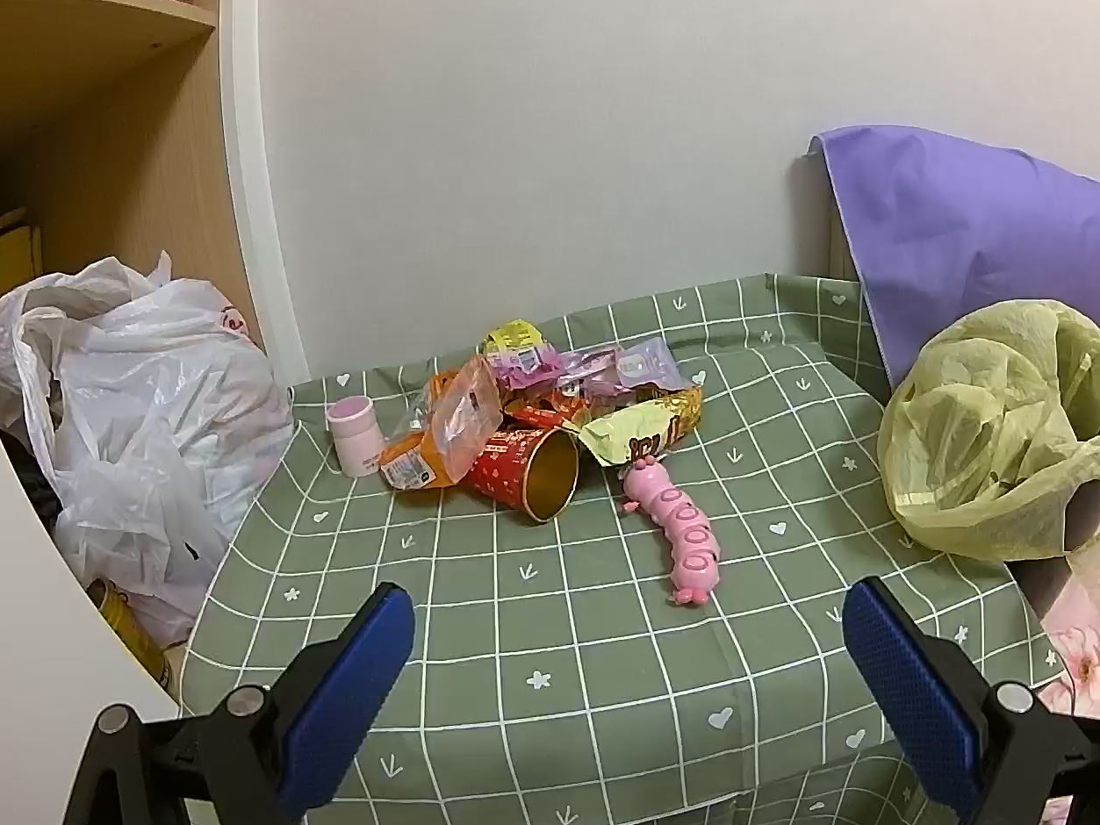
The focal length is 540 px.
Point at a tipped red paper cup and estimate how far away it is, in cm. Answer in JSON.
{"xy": [535, 472], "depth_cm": 41.2}
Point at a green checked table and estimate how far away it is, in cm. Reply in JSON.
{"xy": [542, 655], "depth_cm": 31.1}
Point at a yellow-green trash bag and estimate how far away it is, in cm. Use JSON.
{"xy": [1009, 434], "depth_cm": 30.4}
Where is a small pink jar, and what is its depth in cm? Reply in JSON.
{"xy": [353, 434], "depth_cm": 46.0}
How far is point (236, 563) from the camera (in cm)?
33.6
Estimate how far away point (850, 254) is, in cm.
51.1
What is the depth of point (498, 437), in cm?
42.3
